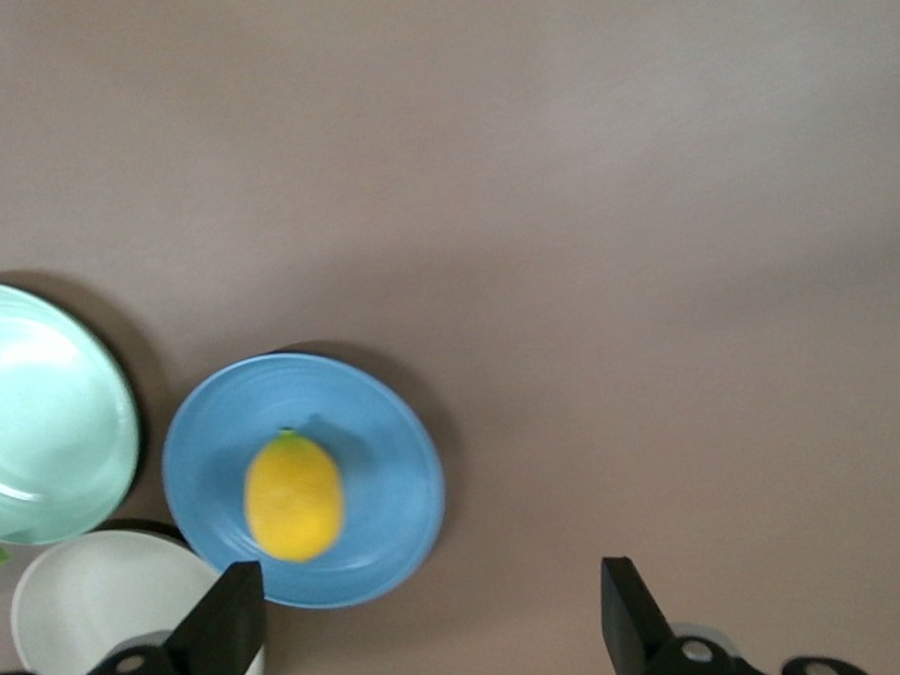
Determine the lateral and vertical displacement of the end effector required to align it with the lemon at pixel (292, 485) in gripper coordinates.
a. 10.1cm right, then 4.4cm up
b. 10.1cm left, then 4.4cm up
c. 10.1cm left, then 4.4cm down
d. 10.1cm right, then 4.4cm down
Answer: c. 10.1cm left, then 4.4cm down
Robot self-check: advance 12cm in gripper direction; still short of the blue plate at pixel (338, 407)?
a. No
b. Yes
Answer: b. Yes
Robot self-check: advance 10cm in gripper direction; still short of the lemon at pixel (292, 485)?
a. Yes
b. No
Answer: a. Yes
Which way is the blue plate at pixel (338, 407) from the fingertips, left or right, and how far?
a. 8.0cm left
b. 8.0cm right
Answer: a. 8.0cm left
